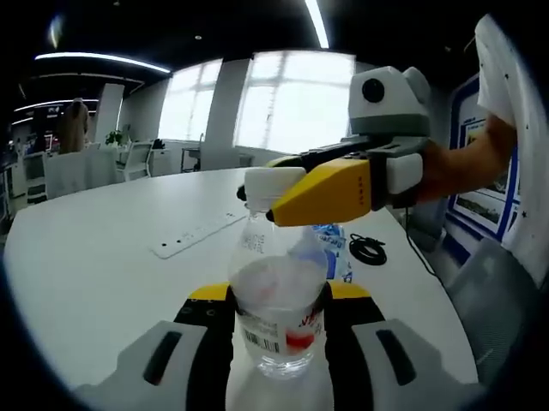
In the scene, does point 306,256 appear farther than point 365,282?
No

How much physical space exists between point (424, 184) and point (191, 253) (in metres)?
0.369

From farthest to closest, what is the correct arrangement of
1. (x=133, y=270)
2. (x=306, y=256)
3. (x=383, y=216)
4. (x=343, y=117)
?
(x=343, y=117), (x=383, y=216), (x=133, y=270), (x=306, y=256)

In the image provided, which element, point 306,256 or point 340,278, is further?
point 340,278

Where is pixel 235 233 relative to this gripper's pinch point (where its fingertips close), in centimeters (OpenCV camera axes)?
(-10.0, 2.0, 28.4)

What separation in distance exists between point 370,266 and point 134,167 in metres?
2.563

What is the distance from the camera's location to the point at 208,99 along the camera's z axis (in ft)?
9.546

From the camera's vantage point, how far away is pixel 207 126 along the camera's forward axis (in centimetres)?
293.9

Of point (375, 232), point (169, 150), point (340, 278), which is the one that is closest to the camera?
point (340, 278)

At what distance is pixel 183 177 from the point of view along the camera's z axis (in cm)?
85.5

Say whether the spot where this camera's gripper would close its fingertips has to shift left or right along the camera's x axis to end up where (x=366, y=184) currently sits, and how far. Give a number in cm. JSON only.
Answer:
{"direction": "right", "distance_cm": 4.4}

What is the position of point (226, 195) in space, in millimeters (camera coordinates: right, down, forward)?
(-209, -30, 681)

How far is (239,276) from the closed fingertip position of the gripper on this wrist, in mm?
41

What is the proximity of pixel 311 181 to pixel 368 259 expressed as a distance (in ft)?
1.237

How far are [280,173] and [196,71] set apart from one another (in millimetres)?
4383

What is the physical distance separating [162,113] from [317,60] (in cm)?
368.0

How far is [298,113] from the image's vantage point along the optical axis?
2.422 meters

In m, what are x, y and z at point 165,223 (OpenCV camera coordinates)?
(-0.275, 0.050, 0.372)

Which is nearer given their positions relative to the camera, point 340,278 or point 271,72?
point 340,278

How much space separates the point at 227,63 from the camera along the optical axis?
2536mm

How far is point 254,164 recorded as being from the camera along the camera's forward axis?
9.164 feet

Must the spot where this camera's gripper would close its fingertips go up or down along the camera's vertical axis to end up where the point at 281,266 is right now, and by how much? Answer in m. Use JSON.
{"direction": "up", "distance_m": 0.019}

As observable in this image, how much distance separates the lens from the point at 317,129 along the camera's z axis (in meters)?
2.384

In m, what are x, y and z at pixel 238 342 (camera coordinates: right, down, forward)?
(-0.047, 0.157, 0.154)

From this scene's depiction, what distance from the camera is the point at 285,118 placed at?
2507mm

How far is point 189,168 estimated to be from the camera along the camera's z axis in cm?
293.4

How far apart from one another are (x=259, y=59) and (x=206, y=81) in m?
1.226
